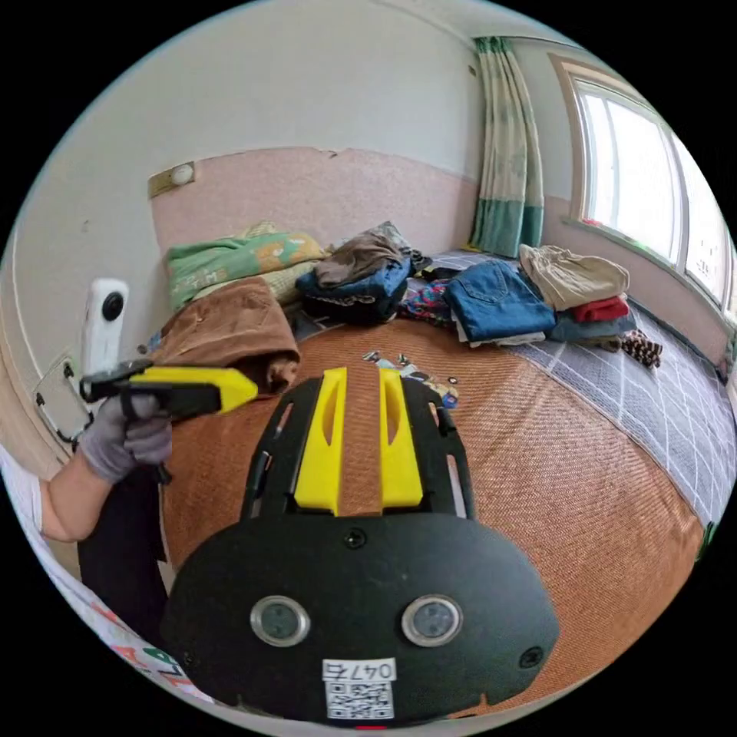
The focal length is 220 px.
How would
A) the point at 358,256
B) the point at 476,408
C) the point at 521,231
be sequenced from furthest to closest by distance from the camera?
the point at 521,231, the point at 358,256, the point at 476,408

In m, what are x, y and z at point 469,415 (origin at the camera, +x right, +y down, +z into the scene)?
(0.209, 0.088, 0.426)

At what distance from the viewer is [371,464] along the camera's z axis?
1.162 feet

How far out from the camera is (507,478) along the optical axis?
31.5cm

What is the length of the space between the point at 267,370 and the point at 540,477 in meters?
0.619

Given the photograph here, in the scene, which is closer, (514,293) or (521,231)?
(514,293)

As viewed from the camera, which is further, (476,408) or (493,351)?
(493,351)

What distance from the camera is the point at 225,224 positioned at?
2.849 ft

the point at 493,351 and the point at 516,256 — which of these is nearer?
the point at 493,351

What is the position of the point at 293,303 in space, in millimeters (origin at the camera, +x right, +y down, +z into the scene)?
(-316, -288, 821)

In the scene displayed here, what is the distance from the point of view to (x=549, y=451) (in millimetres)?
340

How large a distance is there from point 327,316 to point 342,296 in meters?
0.122

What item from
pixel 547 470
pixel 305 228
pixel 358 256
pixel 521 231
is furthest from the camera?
pixel 521 231

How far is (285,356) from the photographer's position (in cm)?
48.0

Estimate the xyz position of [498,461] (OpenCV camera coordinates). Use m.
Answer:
(0.238, 0.161, 0.343)

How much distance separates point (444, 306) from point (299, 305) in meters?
0.567

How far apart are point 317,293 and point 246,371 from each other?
37.0cm

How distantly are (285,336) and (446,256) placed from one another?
71.42 inches

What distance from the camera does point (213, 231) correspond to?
84.8 centimetres

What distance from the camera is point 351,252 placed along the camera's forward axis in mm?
732

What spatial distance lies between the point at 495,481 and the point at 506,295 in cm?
60.1

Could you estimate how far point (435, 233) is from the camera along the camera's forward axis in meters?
1.757

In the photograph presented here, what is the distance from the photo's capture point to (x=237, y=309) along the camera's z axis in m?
0.606
